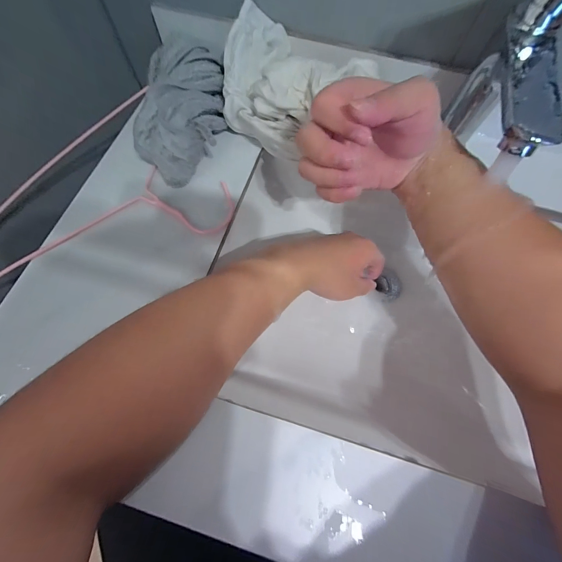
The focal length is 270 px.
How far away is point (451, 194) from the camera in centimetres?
22.9

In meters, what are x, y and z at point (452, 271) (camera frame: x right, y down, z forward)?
(0.157, -0.009, 0.244)

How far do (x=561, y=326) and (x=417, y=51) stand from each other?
30.9 centimetres

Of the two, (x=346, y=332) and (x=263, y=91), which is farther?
(x=346, y=332)

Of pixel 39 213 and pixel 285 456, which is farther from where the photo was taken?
pixel 39 213

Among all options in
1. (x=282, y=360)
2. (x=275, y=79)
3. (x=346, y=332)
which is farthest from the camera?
(x=346, y=332)

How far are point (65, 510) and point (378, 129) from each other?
0.327 meters

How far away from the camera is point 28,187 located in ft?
1.020

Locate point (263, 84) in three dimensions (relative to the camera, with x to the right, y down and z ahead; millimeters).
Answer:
(-17, -195, 265)

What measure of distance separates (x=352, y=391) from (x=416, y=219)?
215 millimetres

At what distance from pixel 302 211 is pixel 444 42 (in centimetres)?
24.4

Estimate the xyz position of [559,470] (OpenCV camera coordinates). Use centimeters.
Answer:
(19.1, 13.0, 18.4)

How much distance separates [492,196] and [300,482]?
0.918ft

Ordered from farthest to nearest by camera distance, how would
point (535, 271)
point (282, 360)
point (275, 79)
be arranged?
point (282, 360) → point (275, 79) → point (535, 271)

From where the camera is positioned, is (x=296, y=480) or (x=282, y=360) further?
(x=282, y=360)

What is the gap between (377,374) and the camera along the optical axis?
1.160 ft

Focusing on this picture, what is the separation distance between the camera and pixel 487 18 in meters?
0.261

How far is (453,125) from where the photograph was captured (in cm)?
31.0

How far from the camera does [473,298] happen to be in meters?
0.234

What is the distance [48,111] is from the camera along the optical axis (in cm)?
37.8

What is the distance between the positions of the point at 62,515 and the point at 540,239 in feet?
1.188

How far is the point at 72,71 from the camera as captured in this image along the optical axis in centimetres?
39.3

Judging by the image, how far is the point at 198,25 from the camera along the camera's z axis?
1.202 ft
